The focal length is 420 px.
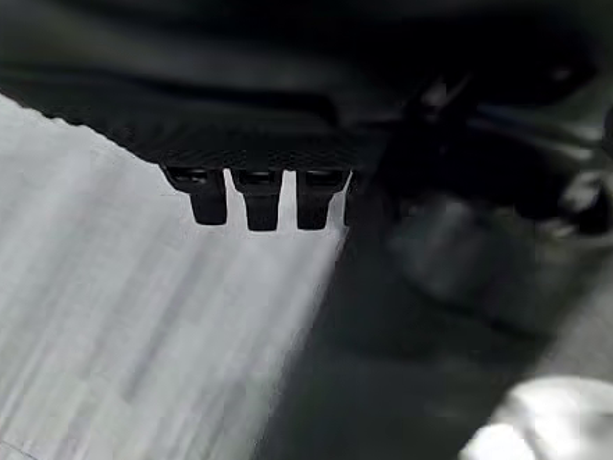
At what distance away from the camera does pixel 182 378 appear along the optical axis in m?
0.568

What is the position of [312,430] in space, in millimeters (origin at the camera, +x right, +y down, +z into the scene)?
(2, 72, 145)

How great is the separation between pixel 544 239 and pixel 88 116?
0.361 feet

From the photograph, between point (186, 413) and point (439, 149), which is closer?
point (439, 149)

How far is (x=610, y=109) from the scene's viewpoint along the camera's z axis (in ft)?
0.285

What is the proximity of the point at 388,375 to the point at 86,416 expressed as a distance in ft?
1.865

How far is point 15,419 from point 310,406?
600 mm

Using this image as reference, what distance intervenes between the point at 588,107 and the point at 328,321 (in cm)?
8.9

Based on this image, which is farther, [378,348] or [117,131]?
[378,348]

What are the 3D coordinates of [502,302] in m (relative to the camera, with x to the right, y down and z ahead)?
(0.069, 0.026, 0.148)

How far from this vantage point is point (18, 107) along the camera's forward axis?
0.716 m

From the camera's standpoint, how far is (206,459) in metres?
0.532

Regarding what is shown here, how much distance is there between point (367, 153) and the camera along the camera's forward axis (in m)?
0.075

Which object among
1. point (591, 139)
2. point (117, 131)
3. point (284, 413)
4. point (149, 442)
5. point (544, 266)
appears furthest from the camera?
point (149, 442)

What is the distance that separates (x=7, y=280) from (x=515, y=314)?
0.696 meters

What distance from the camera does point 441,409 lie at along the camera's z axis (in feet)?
0.468

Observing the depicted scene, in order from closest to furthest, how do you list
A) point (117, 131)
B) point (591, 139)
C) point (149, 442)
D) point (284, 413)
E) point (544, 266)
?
point (117, 131), point (591, 139), point (544, 266), point (284, 413), point (149, 442)

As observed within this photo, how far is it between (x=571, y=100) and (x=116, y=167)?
0.701 m

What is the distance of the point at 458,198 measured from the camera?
3.27 inches

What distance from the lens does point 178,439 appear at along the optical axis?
0.540 metres

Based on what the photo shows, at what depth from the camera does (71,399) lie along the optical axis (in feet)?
1.817

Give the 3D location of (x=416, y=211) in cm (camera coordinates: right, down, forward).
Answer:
(2.1, -0.3, 8.4)

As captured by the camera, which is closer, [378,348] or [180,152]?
[180,152]
